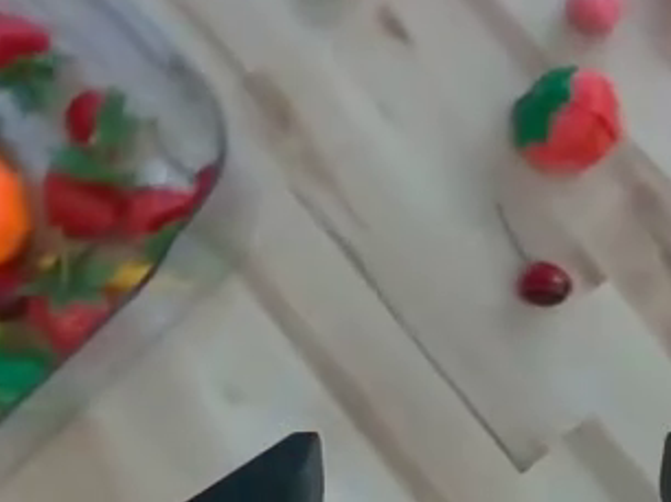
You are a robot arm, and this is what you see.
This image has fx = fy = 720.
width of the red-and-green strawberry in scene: 4.6 cm
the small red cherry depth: 31.3 cm
